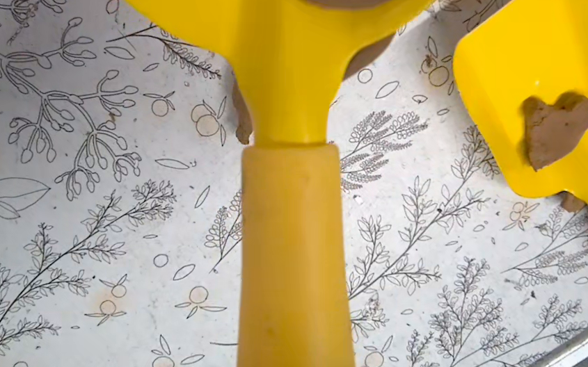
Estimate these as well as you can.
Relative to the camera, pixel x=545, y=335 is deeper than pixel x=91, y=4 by 6.5 cm.
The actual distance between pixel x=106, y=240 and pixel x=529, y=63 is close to 19.3 cm.
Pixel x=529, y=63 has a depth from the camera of 19.1 cm.
